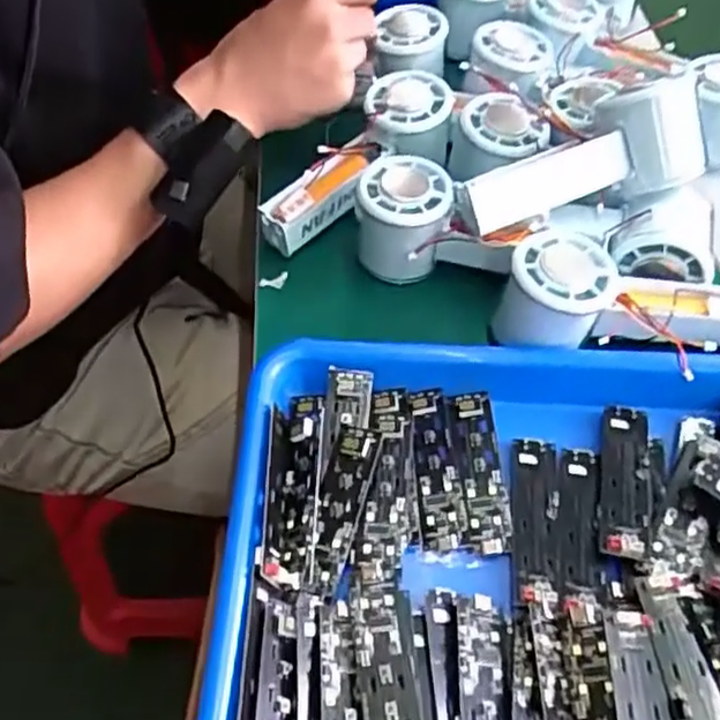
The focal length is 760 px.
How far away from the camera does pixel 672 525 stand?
368mm

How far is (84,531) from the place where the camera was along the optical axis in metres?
0.87

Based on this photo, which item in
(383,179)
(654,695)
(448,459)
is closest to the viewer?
(654,695)

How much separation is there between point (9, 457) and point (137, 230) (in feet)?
0.88

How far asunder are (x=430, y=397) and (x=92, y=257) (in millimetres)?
236

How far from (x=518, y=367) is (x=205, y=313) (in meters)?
0.39

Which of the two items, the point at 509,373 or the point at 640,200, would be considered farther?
the point at 640,200

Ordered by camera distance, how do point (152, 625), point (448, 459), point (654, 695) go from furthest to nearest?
1. point (152, 625)
2. point (448, 459)
3. point (654, 695)

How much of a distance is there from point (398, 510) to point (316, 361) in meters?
0.10

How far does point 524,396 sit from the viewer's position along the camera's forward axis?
0.42 metres

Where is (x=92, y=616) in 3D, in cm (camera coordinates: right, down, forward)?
(-35.0, 33.7, 99.5)

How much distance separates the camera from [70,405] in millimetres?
611

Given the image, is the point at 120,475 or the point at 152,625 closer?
the point at 120,475

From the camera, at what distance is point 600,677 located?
12.76 inches

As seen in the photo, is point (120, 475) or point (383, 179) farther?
point (120, 475)

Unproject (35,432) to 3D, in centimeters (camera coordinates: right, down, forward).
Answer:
(-26.1, 5.8, 60.9)

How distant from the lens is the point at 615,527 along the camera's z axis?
367mm

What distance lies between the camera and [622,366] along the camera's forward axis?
415 mm

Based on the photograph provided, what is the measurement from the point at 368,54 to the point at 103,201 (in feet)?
0.70

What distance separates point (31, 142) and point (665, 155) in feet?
1.30

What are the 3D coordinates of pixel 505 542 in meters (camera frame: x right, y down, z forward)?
(0.071, 0.089, 0.370)

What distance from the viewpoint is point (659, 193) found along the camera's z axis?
455 millimetres

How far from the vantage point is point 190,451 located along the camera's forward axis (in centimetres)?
61.0
